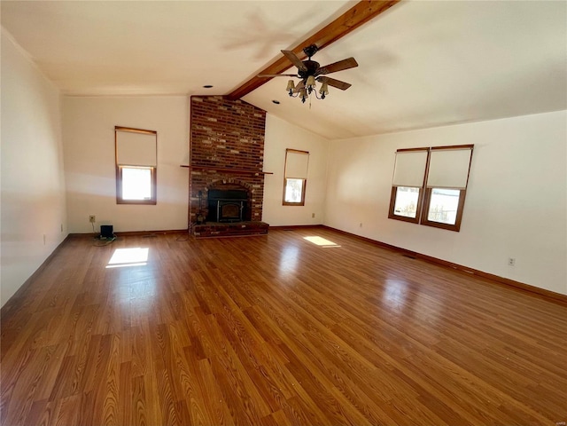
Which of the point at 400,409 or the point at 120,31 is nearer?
the point at 400,409

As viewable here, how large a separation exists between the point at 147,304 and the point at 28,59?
305 cm

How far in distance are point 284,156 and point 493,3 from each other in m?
5.02

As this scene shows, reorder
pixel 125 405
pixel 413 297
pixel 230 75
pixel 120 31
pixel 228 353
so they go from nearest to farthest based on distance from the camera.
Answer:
pixel 125 405 < pixel 228 353 < pixel 120 31 < pixel 413 297 < pixel 230 75

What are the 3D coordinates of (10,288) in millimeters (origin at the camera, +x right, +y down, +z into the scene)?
(-2660, 737, 2463)

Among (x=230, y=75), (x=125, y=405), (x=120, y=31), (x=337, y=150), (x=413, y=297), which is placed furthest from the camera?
(x=337, y=150)

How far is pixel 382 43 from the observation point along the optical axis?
9.48 ft

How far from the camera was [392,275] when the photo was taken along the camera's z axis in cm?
396

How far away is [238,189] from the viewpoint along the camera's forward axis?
20.6 feet

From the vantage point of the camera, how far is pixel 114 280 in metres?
3.15

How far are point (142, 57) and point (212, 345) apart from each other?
335 cm

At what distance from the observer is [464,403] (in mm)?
1673

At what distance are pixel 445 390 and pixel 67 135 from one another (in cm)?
641

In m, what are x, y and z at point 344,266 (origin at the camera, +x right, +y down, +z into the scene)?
(1.01, 0.89, 4.21)

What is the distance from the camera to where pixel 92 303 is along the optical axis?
259 centimetres

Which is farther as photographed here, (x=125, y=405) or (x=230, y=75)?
(x=230, y=75)

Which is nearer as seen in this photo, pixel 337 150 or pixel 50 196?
pixel 50 196

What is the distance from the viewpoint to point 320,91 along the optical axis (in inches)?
118

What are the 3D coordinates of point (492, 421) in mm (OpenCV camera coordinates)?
(1283, 1277, 1556)

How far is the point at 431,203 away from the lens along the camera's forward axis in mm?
4863

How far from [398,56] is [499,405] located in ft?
11.3

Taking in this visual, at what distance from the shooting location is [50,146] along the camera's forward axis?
3.77 m

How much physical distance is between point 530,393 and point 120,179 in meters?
6.36
